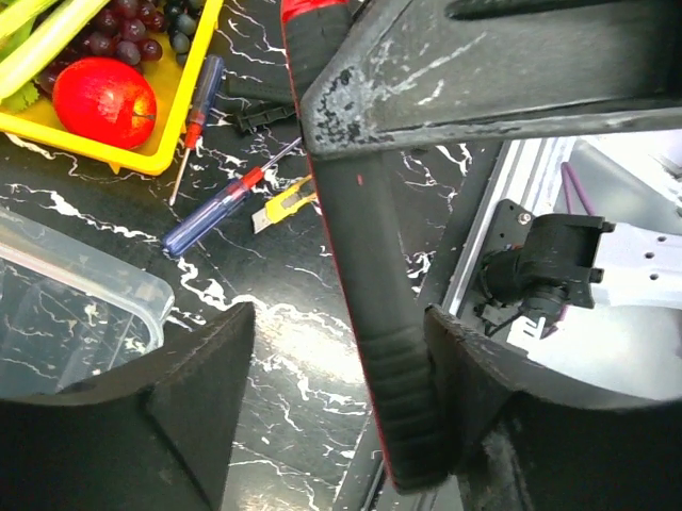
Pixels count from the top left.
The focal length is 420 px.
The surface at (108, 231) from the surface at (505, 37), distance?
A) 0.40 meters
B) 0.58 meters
A) 0.40 meters
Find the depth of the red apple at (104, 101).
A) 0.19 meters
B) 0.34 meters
B) 0.34 meters
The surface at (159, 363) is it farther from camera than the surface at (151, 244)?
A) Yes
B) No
B) No
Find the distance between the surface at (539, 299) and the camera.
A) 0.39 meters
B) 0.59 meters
A) 0.39 meters
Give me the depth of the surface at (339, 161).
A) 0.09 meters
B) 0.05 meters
A) 0.09 meters
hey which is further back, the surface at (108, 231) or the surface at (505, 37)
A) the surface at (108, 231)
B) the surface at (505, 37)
A) the surface at (108, 231)
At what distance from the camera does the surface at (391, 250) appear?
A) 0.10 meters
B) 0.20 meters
A) 0.10 meters
